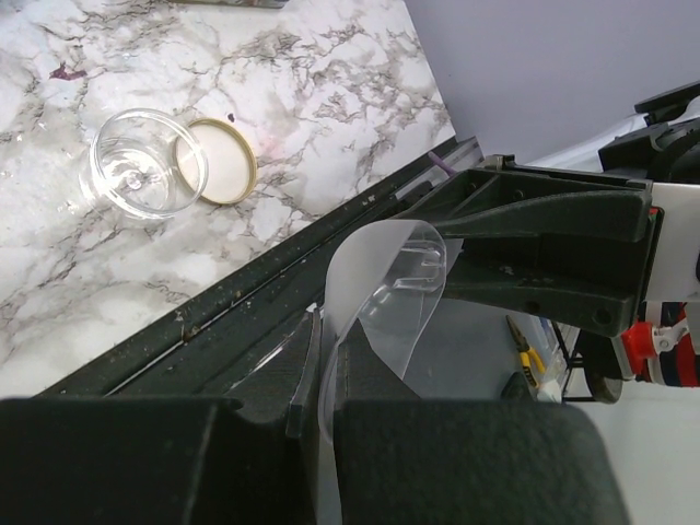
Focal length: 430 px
Q: please estimate depth for the surface at (245, 56)
Report lengths in cm.
A: 47.1 centimeters
Q: Please identify which of the surface at (415, 82) and the surface at (224, 88) is nearest the camera.
A: the surface at (224, 88)
Q: Depth of the surface at (631, 109) from the viewer? Report lengths in cm.
A: 65.2 centimeters
Q: Find the depth of the surface at (649, 248). Report lengths in cm.
A: 19.5 centimeters
Q: How far away from the viewer does the surface at (126, 98) sit? Report lengths in cm.
A: 37.2 centimeters
Q: Calculate the distance from the surface at (631, 109) to the surface at (415, 82). Report lengths in cm.
A: 33.8 centimeters
Q: What's the range from the camera to the surface at (653, 471)? Report lengths in cm.
A: 159.1 centimeters
